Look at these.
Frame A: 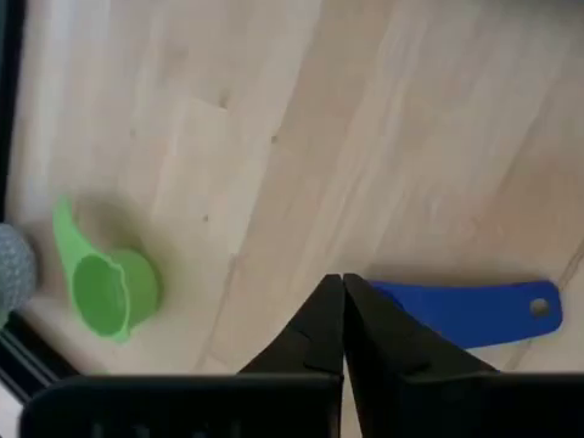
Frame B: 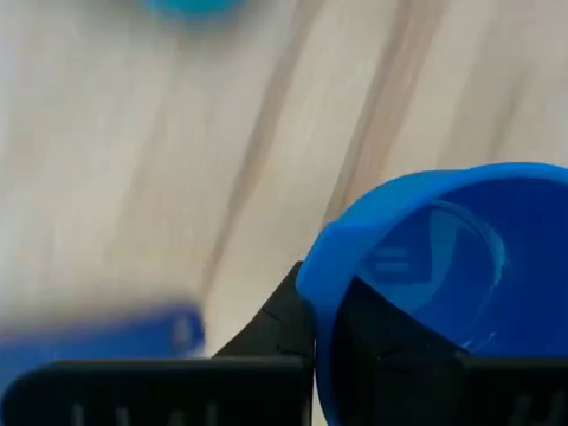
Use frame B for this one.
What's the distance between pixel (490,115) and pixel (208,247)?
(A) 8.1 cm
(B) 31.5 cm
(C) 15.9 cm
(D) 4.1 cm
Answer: C
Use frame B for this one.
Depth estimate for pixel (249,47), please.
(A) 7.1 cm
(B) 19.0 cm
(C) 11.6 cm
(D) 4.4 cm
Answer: B
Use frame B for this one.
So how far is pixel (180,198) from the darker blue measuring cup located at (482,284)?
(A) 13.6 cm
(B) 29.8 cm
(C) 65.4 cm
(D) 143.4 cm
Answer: A
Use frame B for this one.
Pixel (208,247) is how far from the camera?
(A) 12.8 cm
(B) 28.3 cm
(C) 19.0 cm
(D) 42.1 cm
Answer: C
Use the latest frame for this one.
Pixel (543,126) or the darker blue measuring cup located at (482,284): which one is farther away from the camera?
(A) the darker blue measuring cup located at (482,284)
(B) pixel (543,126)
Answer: B
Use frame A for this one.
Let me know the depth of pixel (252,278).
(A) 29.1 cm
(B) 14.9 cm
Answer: A
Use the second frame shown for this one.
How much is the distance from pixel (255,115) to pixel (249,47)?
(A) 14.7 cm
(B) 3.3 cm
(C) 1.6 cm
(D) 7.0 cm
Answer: B
